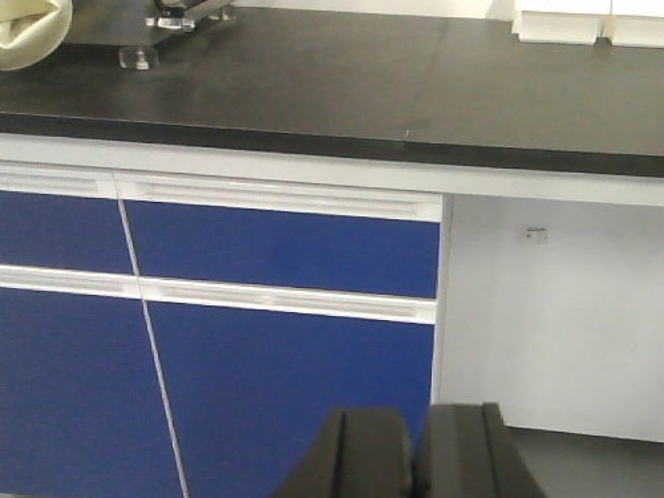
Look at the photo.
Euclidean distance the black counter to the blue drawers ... 259 mm
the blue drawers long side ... 383 mm
